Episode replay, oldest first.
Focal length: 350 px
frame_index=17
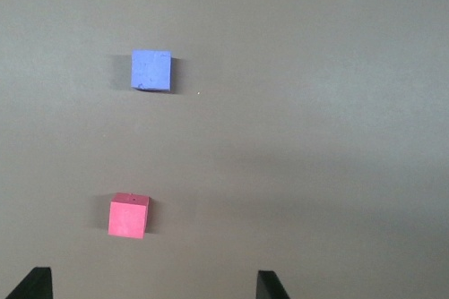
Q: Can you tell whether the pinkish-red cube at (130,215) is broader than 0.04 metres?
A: Yes.
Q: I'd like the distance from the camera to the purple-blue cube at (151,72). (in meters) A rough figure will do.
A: The depth is 0.55 metres.
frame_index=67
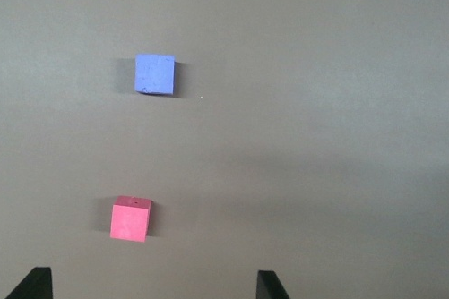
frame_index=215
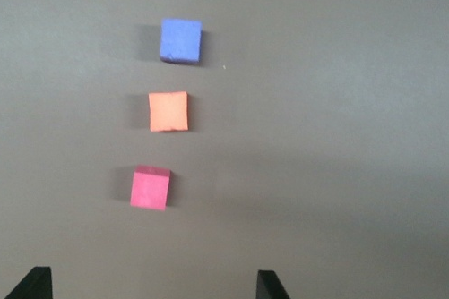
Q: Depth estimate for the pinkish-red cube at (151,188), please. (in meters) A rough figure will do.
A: Maybe 0.59 metres.
